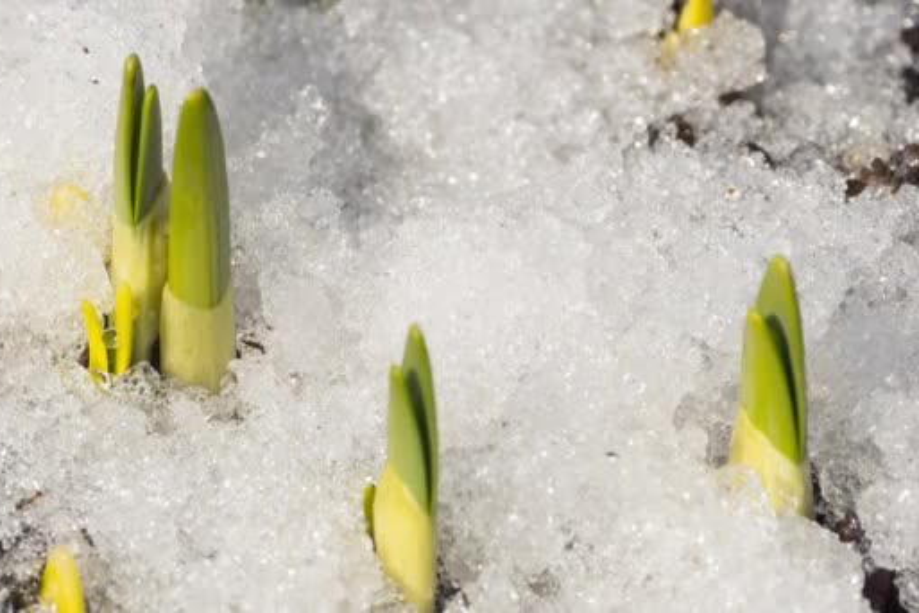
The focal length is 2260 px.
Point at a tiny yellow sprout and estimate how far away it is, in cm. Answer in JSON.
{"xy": [110, 339], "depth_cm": 51.0}
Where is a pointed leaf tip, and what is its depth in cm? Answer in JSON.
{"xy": [199, 207], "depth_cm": 46.4}
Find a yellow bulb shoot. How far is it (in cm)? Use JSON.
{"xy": [95, 341], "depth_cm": 50.1}
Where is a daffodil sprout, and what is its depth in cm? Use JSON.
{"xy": [138, 207], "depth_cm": 48.2}
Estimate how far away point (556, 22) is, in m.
0.65
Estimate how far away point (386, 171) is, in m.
0.62
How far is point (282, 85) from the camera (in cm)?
63.2
